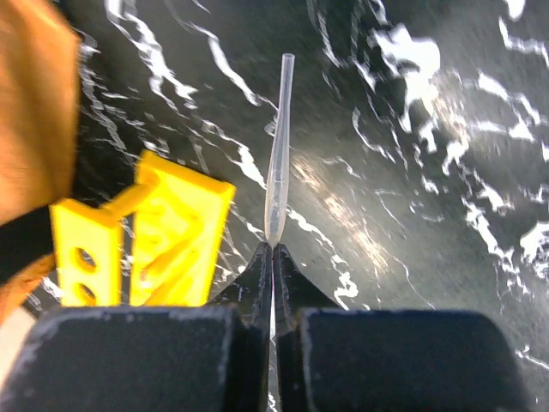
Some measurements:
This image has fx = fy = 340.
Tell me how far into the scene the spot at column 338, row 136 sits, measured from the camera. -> About 8.6in from the camera.
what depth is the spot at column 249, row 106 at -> 9.0in.
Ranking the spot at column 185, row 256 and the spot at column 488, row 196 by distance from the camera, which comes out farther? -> Looks like the spot at column 185, row 256.
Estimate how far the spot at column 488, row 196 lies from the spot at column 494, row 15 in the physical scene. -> Close to 4.0in.
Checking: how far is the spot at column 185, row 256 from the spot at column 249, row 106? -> I'd say 5.3in.
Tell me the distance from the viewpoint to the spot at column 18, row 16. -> Roughly 8.7in.
